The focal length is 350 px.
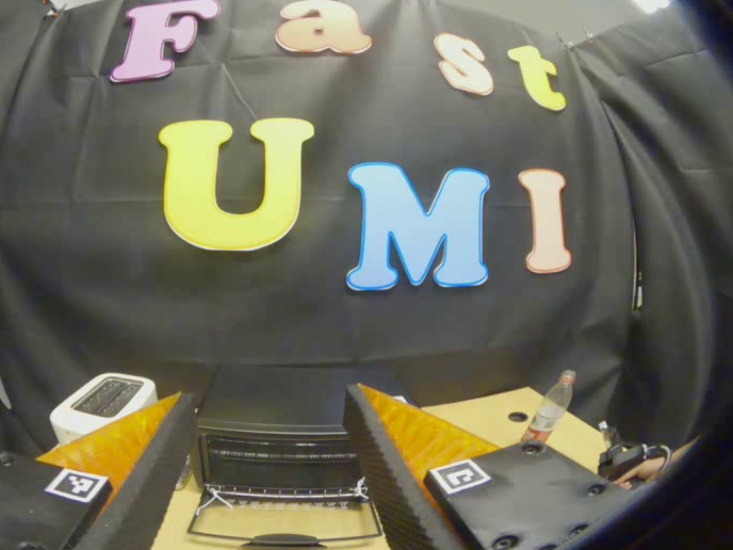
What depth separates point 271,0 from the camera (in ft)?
2.172

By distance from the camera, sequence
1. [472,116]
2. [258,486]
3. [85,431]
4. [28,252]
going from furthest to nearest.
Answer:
[472,116] > [28,252] > [258,486] > [85,431]

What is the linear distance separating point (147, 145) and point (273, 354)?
0.644 m

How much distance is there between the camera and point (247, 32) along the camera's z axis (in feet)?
2.164

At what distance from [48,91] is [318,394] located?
1.110m

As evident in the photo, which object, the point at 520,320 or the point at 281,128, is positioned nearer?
the point at 281,128

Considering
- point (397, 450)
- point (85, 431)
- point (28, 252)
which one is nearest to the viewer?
point (397, 450)

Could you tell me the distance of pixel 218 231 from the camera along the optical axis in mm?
672

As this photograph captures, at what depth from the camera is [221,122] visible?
2.186 feet

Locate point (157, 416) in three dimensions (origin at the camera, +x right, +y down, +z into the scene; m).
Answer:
(-0.079, 0.070, 0.109)

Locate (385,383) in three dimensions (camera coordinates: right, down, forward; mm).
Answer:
(45, 223, 601)

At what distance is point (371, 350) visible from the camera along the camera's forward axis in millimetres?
799

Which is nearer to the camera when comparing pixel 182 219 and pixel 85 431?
pixel 85 431

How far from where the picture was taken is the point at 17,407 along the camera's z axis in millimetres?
522

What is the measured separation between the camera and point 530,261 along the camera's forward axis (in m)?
0.884

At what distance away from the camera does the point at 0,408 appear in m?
0.450

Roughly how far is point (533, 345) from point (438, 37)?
3.454ft

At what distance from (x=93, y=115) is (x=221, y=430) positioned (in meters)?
0.876

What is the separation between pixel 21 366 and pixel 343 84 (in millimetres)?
1236

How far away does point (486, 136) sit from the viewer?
839mm

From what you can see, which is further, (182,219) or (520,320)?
(520,320)

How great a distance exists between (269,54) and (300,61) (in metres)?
0.088

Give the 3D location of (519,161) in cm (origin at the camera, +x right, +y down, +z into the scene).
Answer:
(46.7, -34.0, 87.0)
